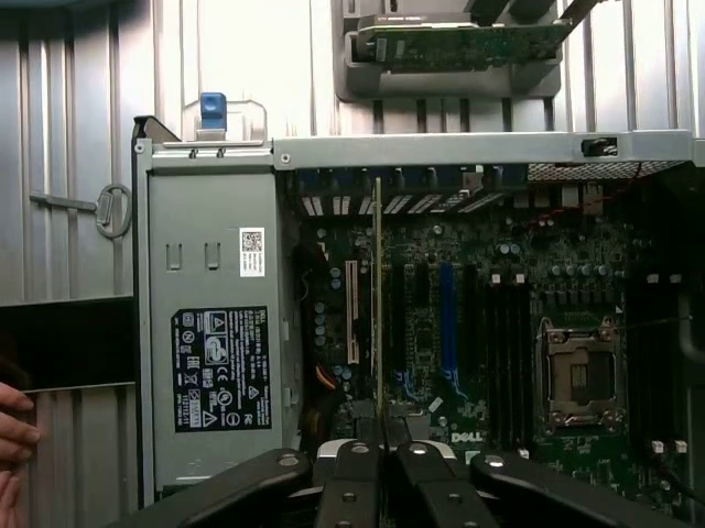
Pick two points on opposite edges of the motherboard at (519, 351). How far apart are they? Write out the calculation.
Physical size ≈ 31.1 cm
Edge pixels: (316, 357), (671, 348)
Apparent size = √((671 − 316)² + (357 − 348)²) = 355 px
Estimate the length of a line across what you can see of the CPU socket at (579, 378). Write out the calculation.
Physical size ≈ 8.4 cm
Edge pixels: (578, 329), (581, 426)
Apparent size = √((581 − 578)² + (426 − 329)²) = 97 px
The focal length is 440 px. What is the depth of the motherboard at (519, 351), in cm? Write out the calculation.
Distance = focal length × physical size ÷ apparent size = 440 × 31.1 ÷ 355 = 38.5 cm
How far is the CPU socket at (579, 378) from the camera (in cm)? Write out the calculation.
Distance = focal length × physical size ÷ apparent size = 440 × 8.4 ÷ 97 = 38.1 cm
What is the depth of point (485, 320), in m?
0.374
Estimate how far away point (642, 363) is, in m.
0.377
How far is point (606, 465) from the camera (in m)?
0.376
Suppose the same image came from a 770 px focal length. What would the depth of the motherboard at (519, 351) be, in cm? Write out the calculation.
Distance = focal length × physical size ÷ apparent size = 770 × 31.1 ÷ 355 = 67.5 cm
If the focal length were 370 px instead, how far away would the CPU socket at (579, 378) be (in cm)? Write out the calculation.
Distance = focal length × physical size ÷ apparent size = 370 × 8.4 ÷ 97 = 32.0 cm
